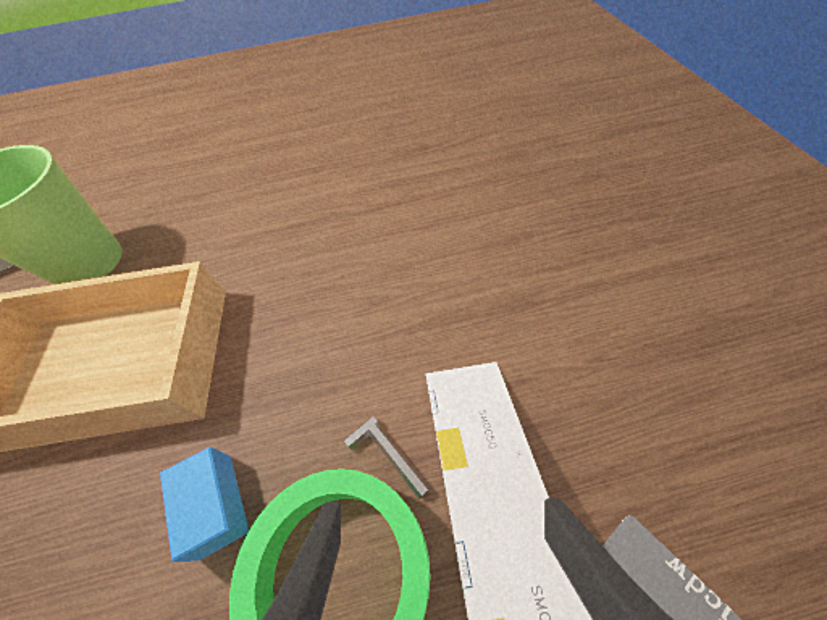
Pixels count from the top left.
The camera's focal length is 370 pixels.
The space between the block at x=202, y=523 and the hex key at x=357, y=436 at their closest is 71 millimeters.
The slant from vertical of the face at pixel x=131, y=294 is 0°.
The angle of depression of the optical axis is 57°.
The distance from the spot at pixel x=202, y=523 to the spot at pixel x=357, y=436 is 95 millimeters.
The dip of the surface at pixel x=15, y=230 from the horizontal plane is 82°.
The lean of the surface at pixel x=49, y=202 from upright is 8°.
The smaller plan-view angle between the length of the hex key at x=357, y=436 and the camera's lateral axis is 49°.
